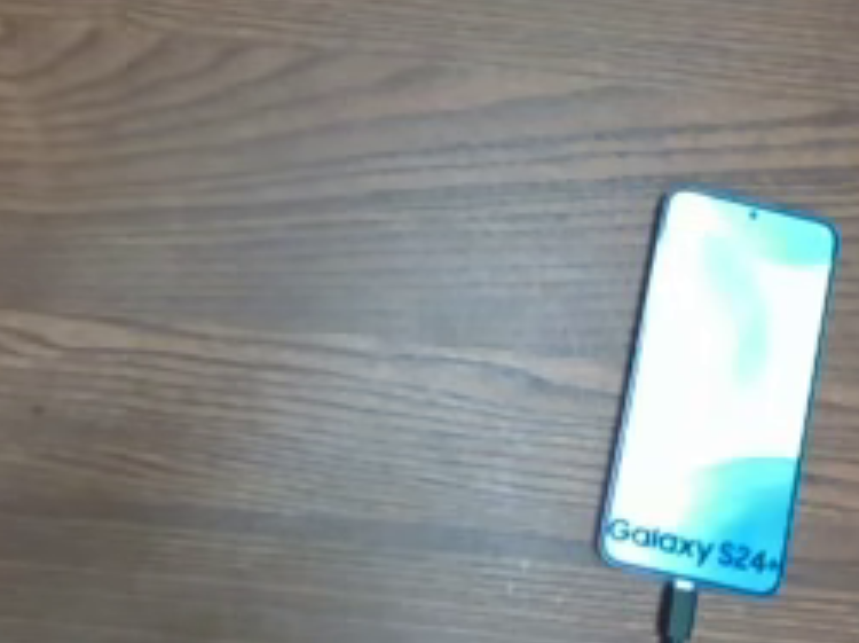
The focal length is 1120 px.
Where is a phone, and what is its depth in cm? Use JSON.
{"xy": [733, 321], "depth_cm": 45.7}
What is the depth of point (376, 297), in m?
0.46
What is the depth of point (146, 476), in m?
0.44
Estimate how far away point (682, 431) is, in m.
0.45
